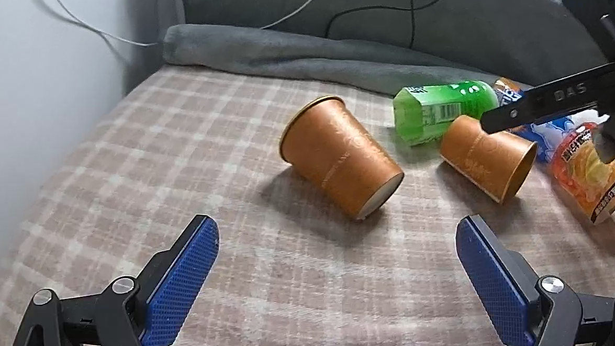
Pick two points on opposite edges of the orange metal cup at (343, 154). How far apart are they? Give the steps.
Real size ≈ 5.8 cm
Endpoints: (314, 184), (367, 131)
Apparent size = √((367 − 314)² + (184 − 131)²) = 75 px
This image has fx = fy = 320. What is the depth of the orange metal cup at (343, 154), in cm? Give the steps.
Distance from the camera = focal length × real size ÷ apparent size = 320 × 5.8 ÷ 75 = 24.7 cm
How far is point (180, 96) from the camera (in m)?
0.360
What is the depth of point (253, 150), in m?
0.305
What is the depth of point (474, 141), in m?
0.291
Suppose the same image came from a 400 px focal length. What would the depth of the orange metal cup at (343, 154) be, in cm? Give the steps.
Distance from the camera = focal length × real size ÷ apparent size = 400 × 5.8 ÷ 75 = 30.9 cm
